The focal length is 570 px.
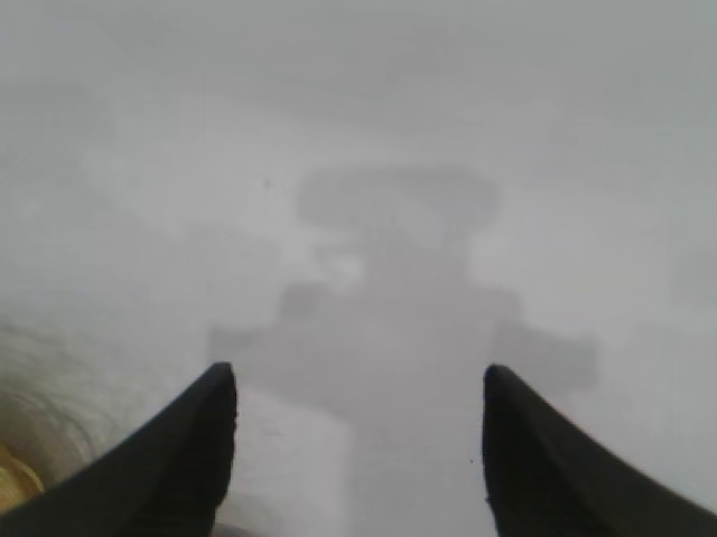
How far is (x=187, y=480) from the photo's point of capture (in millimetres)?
91

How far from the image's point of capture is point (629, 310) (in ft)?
0.83

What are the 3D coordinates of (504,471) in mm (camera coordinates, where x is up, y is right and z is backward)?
(-39, 26, -106)

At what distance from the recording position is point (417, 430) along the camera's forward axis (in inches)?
10.11

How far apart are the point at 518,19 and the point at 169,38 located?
16.0 centimetres

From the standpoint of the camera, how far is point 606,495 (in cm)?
7.5

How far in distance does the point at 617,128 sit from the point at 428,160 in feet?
0.28

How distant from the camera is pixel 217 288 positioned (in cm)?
26.5

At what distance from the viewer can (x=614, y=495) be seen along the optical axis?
75mm

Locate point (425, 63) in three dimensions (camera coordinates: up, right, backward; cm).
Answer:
(8.9, 2.9, -26.3)

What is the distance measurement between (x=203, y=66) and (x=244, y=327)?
0.402ft

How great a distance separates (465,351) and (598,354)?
5.8cm

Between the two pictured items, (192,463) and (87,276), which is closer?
(192,463)

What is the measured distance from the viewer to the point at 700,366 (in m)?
0.25

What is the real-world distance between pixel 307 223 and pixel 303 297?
0.03 meters

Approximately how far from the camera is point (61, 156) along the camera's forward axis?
27.0cm

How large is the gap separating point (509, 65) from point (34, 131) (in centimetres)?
22.2

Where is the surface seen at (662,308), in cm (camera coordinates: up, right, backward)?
(-2.3, 13.1, -25.3)

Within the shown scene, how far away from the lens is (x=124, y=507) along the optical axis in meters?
0.07

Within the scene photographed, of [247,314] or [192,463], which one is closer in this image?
[192,463]

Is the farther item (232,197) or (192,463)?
(232,197)
